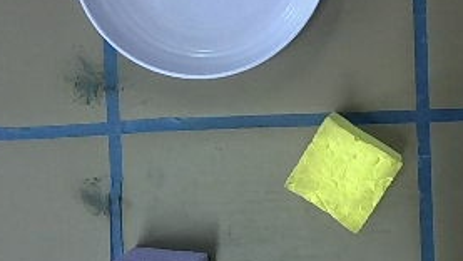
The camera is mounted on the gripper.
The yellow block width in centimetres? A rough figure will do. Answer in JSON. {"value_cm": 6}
